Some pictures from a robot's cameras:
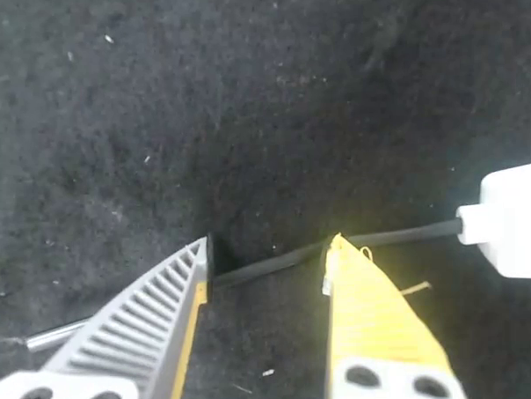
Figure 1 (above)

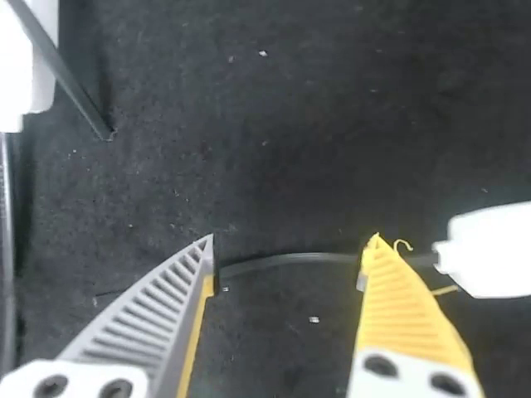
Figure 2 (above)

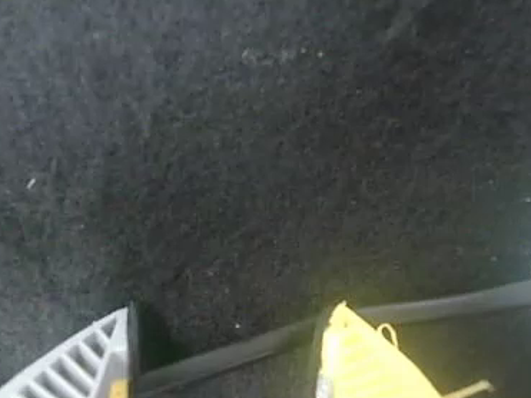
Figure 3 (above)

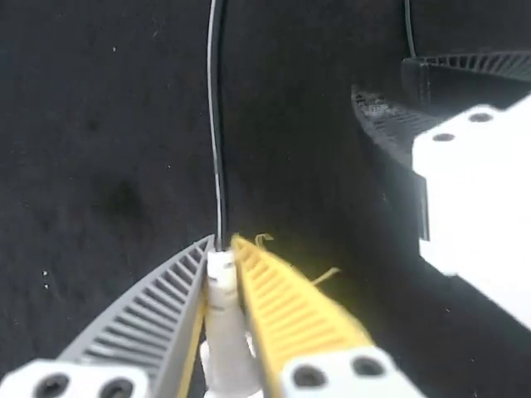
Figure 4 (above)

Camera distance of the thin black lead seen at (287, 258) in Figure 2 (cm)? Estimated at 14.9 cm.
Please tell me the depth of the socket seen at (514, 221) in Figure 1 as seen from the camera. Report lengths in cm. That's 11.6 cm.
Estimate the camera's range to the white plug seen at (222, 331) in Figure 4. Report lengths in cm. The camera is 12.0 cm from the white plug seen at (222, 331) in Figure 4.
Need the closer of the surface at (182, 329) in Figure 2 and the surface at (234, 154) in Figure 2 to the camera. Going with the surface at (182, 329) in Figure 2.
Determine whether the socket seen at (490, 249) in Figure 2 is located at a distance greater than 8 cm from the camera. Yes
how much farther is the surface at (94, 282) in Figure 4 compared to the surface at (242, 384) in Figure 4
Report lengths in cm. The surface at (94, 282) in Figure 4 sits 7.2 cm further back.
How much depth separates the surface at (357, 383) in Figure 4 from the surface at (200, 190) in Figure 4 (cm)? I'd say 12.9 cm.
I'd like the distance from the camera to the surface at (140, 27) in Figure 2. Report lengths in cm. That's 12.6 cm.
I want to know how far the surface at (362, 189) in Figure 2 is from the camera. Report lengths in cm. Roughly 14.4 cm.
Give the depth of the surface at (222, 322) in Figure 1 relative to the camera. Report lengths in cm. 14.8 cm, roughly.
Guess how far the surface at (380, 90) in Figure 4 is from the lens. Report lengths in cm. Looks like 19.8 cm.
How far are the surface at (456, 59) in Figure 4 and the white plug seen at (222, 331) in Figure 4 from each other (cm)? That's roughly 14.0 cm.
